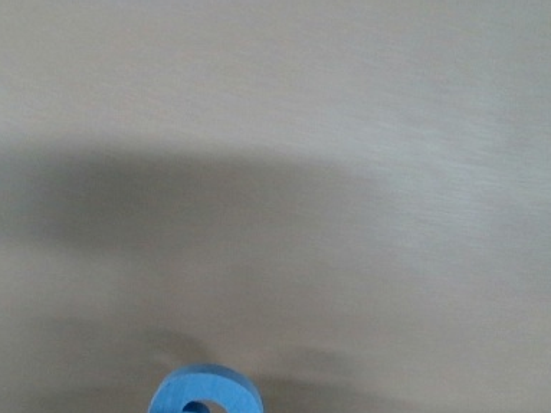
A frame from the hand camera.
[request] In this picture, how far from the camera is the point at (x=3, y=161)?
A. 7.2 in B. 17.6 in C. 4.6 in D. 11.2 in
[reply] A
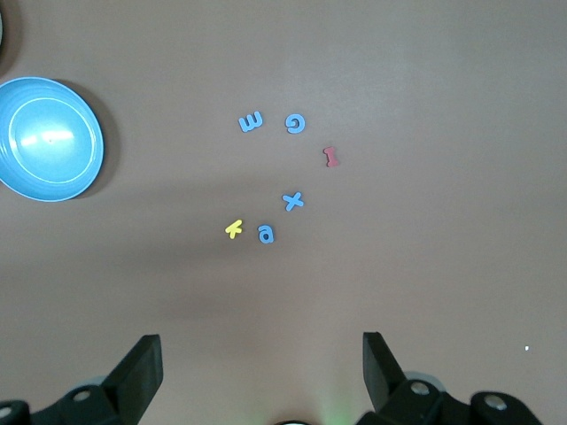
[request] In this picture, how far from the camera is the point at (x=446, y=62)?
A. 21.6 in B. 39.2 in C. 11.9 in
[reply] A
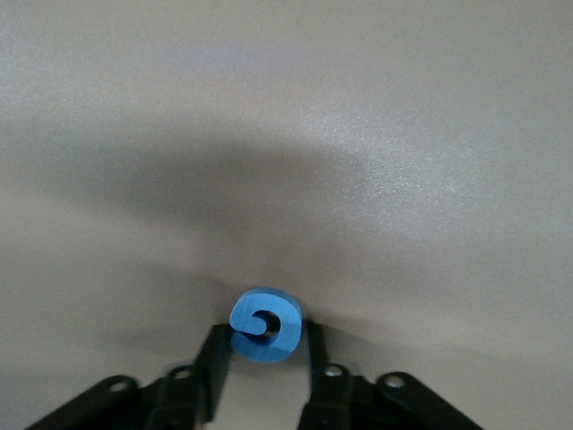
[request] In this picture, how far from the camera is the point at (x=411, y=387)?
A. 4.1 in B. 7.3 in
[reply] A
